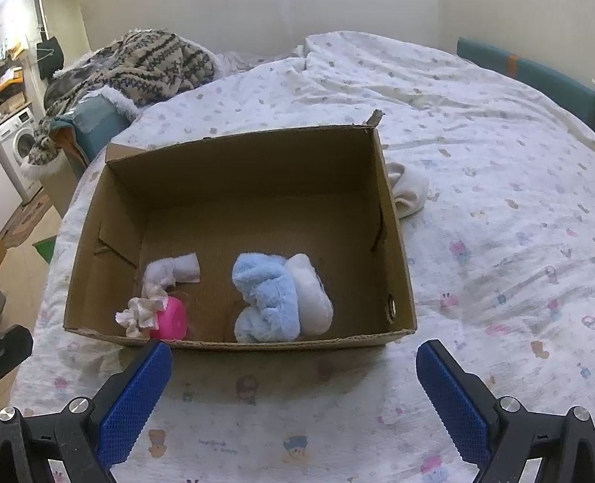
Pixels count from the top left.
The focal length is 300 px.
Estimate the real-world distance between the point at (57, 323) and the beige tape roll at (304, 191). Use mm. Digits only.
not in view

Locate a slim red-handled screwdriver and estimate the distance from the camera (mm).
no slim red-handled screwdriver in view

Locate the cartoon-print sheet with one point.
(539, 262)

Is there a light blue plush in this image?
yes

Can you tell how much farther the camera is from the point at (59, 273) than from the point at (453, 352) in mm? Digits only.
96

Point to a white cloth, then give the depth in mm.
(409, 191), 328 millimeters

The cardboard box at (400, 262) or the point at (265, 153): which one is nearer the camera?
cardboard box at (400, 262)

Range to the point at (308, 482) in mm? Digits only.
161

